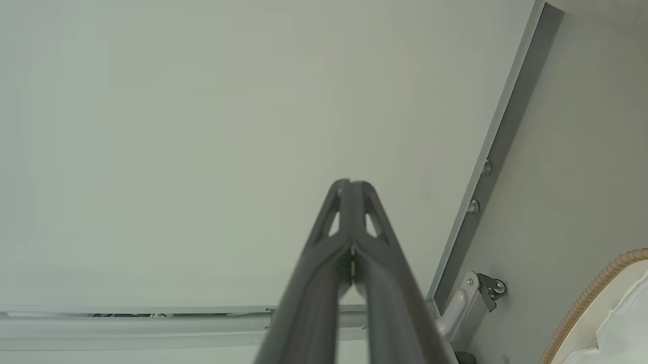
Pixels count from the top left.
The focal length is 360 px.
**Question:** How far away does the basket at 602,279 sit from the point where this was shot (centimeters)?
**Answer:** 35.8 centimetres

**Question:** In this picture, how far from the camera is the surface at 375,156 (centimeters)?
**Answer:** 69.9 centimetres

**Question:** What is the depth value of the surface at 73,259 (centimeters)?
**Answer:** 75.6 centimetres

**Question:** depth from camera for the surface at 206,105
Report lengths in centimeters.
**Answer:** 61.1 centimetres

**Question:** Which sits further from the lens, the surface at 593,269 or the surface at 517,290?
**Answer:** The surface at 517,290

